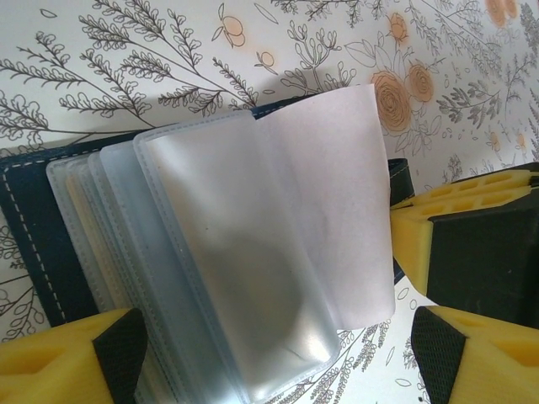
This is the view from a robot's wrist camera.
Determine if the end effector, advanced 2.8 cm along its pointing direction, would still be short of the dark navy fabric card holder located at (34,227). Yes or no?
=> no
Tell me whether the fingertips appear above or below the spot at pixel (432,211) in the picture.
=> below
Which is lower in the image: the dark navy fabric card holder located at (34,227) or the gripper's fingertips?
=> the gripper's fingertips
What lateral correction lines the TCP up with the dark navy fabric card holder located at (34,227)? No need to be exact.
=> left 7 cm
